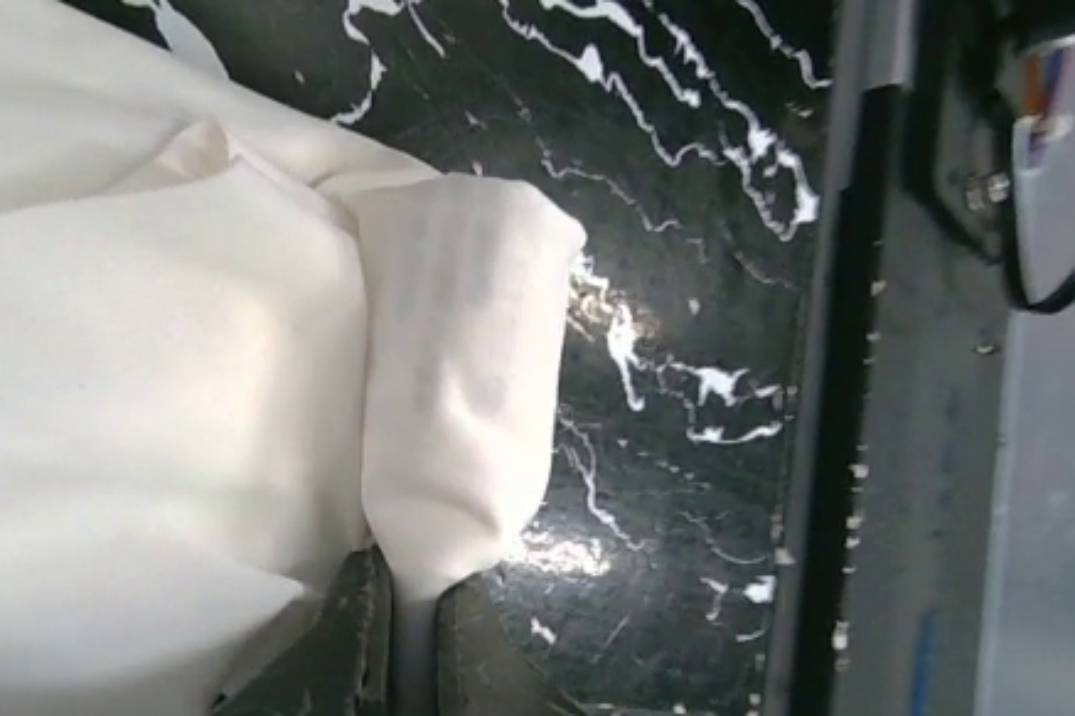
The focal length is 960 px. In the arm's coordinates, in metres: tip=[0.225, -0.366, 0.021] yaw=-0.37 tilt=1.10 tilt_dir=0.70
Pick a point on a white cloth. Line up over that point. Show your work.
White cloth: at (55, 343)
Where the gripper would land: (375, 580)
Gap right in the picture ≈ -0.061 m
Gap up in the picture ≈ 0.030 m
Picture right, in the arm's axes = (cos(yaw), sin(yaw)) = (cos(-0.37), sin(-0.37)) = (0.932, -0.362)
Picture up, in the arm's axes = (-sin(yaw), cos(yaw)) = (0.362, 0.932)
Move = gap right × picture right + gap up × picture up = -0.061 × (0.932, -0.362) + 0.030 × (0.362, 0.932) = (-0.046, 0.050) m
New position = tip + move = (0.225, -0.366) + (-0.046, 0.050) = (0.179, -0.316) m
Length of the move = √((-0.046)² + 0.050²) = 0.068 m
Lined up before moving (within 0.02 m)? 0.068 ≥ 0.02, so no
